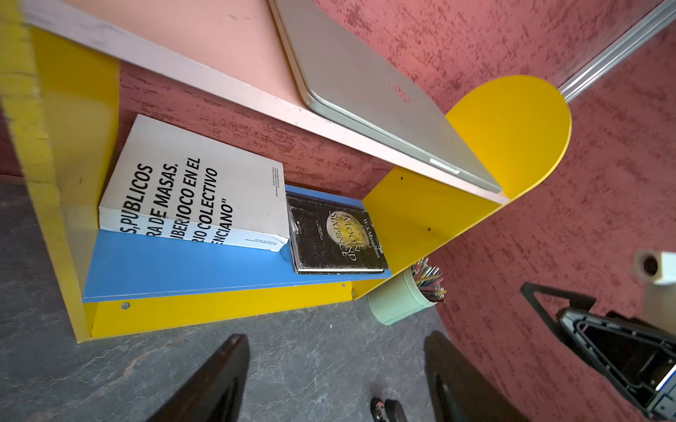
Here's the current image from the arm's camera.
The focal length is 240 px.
The estimated distance from the surface at (428, 202) to the surface at (498, 186) is 0.184 m.
The camera is separated from the surface at (398, 375) by 0.573 m.
The range from the camera to the surface at (204, 327) is 0.402 m.
Looking at the surface at (428, 202) and the surface at (198, 327), the one further back is the surface at (428, 202).
Judging by eye, the surface at (498, 186) is 0.304 m from the camera.
